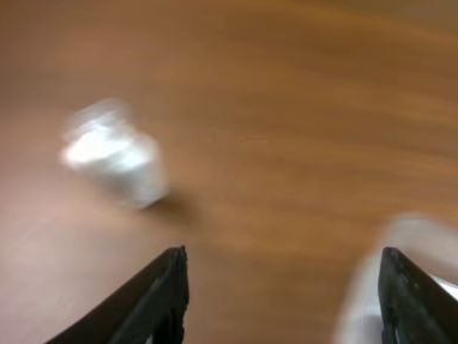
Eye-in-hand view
How far left or right of the fingertips is the bottle located at [110, 152] in cm?
Left by 13 centimeters
Tell me whether the jaws would still fall short of the bottle located at [110, 152] once pushed 30 centimeters along their axis. (yes/no)
No
